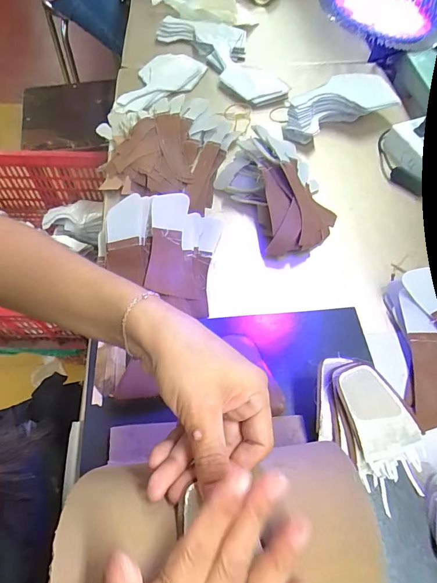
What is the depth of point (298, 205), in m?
0.473
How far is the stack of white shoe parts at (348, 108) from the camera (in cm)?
62.4
